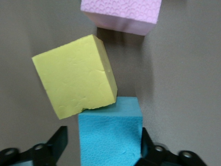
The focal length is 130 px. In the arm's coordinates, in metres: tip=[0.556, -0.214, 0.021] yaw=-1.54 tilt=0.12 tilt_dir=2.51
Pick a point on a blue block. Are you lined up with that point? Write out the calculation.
Blue block: at (111, 120)
Spot straight below the gripper: (103, 134)
Error right in the picture ≈ 0.014 m
Error up in the picture ≈ 0.037 m
Picture right, in the arm's axes = (cos(yaw), sin(yaw)) = (cos(-1.54), sin(-1.54)) = (0.031, -1.000)
Picture up, in the arm's axes = (-sin(yaw), cos(yaw)) = (1.000, 0.031)
Move = error right * picture right + error up * picture up = 0.014 * (0.031, -1.000) + 0.037 * (1.000, 0.031) = (0.037, -0.013) m
New position = tip + move = (0.556, -0.214) + (0.037, -0.013) = (0.593, -0.227) m
Distance to move = sqrt(0.037^2 + (-0.013)^2) = 0.039 m
Lined up (within 0.02 m)? 0.039 >= 0.02, so no
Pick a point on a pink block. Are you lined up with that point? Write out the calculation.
Pink block: at (120, 15)
Spot straight below the gripper: (103, 134)
Error right in the picture ≈ 0.024 m
Error up in the picture ≈ 0.123 m
Picture right, in the arm's axes = (cos(yaw), sin(yaw)) = (cos(-1.54), sin(-1.54)) = (0.031, -1.000)
Picture up, in the arm's axes = (-sin(yaw), cos(yaw)) = (1.000, 0.031)
Move = error right * picture right + error up * picture up = 0.024 * (0.031, -1.000) + 0.123 * (1.000, 0.031) = (0.124, -0.020) m
New position = tip + move = (0.556, -0.214) + (0.124, -0.020) = (0.680, -0.234) m
Distance to move = sqrt(0.124^2 + (-0.020)^2) = 0.126 m
Lined up (within 0.02 m)? 0.126 >= 0.02, so no
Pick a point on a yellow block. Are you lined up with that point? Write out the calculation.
Yellow block: at (76, 76)
Spot straight below the gripper: (103, 134)
Error right in the picture ≈ -0.016 m
Error up in the picture ≈ 0.078 m
Picture right, in the arm's axes = (cos(yaw), sin(yaw)) = (cos(-1.54), sin(-1.54)) = (0.031, -1.000)
Picture up, in the arm's axes = (-sin(yaw), cos(yaw)) = (1.000, 0.031)
Move = error right * picture right + error up * picture up = -0.016 * (0.031, -1.000) + 0.078 * (1.000, 0.031) = (0.078, 0.018) m
New position = tip + move = (0.556, -0.214) + (0.078, 0.018) = (0.634, -0.196) m
Distance to move = sqrt(0.078^2 + 0.018^2) = 0.080 m
Lined up (within 0.02 m)? 0.080 >= 0.02, so no
